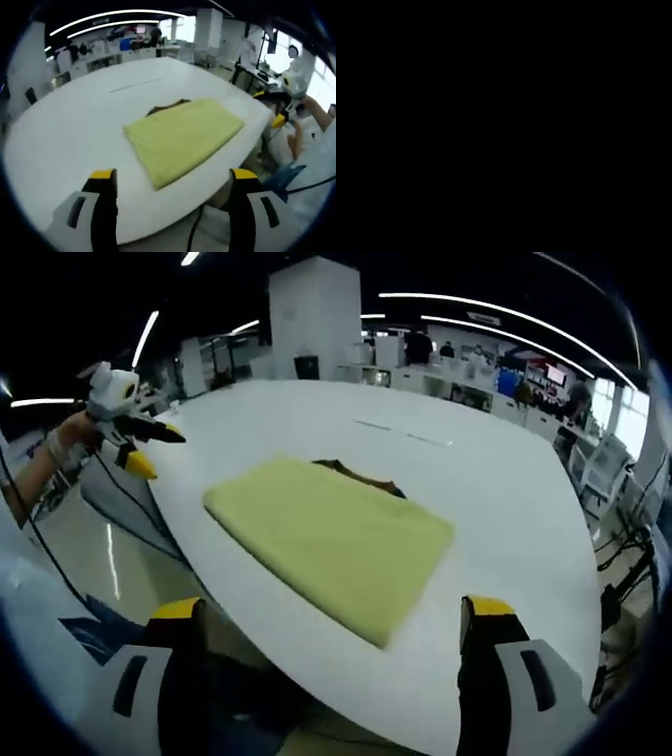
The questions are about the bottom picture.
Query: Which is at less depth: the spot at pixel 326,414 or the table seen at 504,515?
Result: The table seen at 504,515
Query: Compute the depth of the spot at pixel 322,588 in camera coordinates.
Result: 23.6 cm
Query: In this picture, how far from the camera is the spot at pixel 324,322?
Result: 229.1 cm
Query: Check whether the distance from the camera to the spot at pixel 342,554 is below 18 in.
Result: Yes
